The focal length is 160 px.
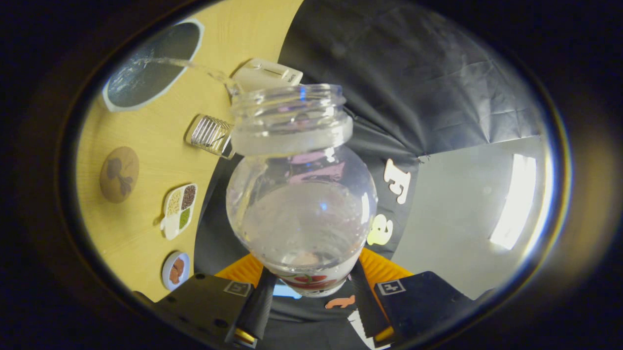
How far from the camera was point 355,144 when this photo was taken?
3.320ft

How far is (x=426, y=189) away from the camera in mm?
1256

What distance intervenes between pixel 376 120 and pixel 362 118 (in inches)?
4.14

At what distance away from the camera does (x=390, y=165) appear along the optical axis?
1.141 m

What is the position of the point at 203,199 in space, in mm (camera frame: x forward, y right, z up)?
(542, -439, -106)

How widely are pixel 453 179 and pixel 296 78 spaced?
1.752 m

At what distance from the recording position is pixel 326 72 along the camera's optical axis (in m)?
0.727

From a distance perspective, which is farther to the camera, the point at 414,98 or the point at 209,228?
the point at 414,98

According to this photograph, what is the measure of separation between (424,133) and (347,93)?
725 mm

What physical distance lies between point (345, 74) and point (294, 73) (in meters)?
0.572

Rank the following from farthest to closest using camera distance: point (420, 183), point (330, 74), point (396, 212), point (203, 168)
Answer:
point (420, 183) → point (396, 212) → point (330, 74) → point (203, 168)

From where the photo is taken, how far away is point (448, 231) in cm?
110.8

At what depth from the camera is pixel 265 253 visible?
0.060 meters

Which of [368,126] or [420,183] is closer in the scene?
[368,126]

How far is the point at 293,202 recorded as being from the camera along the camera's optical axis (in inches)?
2.29

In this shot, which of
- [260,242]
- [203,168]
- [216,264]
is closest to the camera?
[260,242]

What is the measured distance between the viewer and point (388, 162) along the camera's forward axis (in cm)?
113.2

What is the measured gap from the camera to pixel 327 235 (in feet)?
0.194

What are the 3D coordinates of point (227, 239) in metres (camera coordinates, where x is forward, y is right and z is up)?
(0.641, -0.404, -0.352)

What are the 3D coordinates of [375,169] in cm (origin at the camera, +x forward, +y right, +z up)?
(106.5, 44.3, 5.0)

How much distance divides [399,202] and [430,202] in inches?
17.23

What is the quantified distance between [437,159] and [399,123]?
75.0 cm

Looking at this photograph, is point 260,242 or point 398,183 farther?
point 398,183
